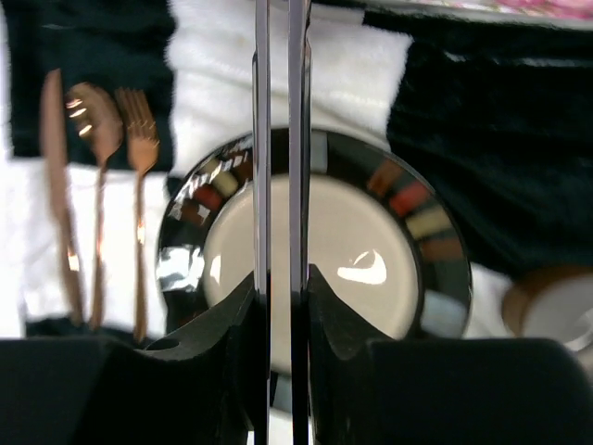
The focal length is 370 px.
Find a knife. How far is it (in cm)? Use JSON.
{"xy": [52, 134], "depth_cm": 28.4}
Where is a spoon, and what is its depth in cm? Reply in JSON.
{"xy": [91, 107], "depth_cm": 25.5}
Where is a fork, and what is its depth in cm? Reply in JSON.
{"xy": [141, 125], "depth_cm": 26.6}
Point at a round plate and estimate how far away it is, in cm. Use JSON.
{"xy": [377, 213], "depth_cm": 24.1}
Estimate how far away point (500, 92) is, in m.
0.212
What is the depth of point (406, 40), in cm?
21.3
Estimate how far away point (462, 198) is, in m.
0.226
